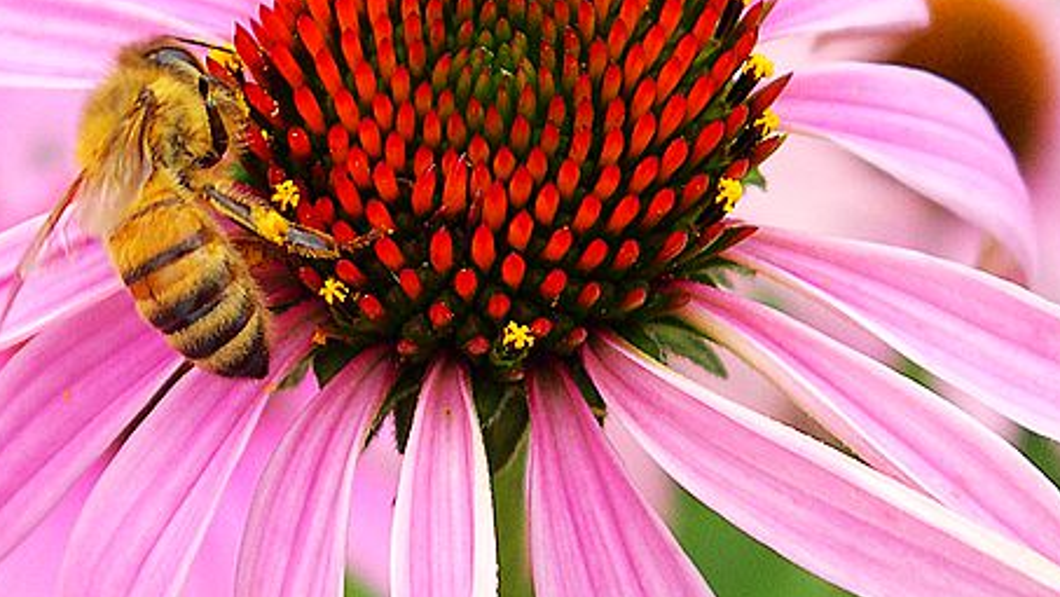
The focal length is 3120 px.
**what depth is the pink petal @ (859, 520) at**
5 inches.

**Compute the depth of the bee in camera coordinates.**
It's 5 inches away.

